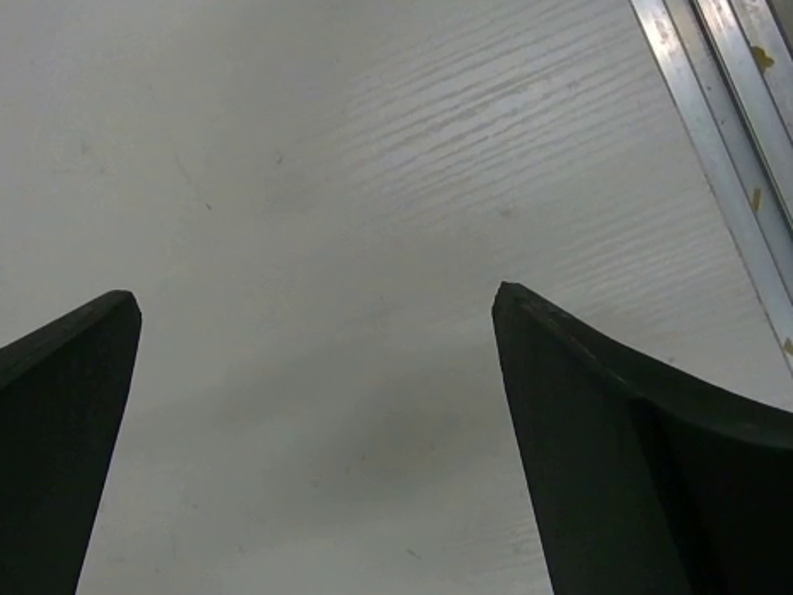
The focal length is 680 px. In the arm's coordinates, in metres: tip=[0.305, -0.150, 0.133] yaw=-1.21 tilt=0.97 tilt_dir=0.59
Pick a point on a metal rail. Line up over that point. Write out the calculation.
Metal rail: pixel (711, 57)
Where the gripper would land: (422, 281)
Error right in the picture: about 0.105 m
Error up in the picture: about 0.081 m
Picture right, in the arm's axes = (cos(yaw), sin(yaw)) = (cos(-1.21), sin(-1.21)) = (0.353, -0.936)
Picture up, in the arm's axes = (-sin(yaw), cos(yaw)) = (0.936, 0.353)
Move = error right * picture right + error up * picture up = 0.105 * (0.353, -0.936) + 0.081 * (0.936, 0.353) = (0.113, -0.070) m
Goal = tip + move = (0.305, -0.150) + (0.113, -0.070) = (0.418, -0.220) m
Length of the move = sqrt(0.113^2 + (-0.070)^2) = 0.133 m
Lined up before moving (within 0.02 m)? 0.133 >= 0.02, so no
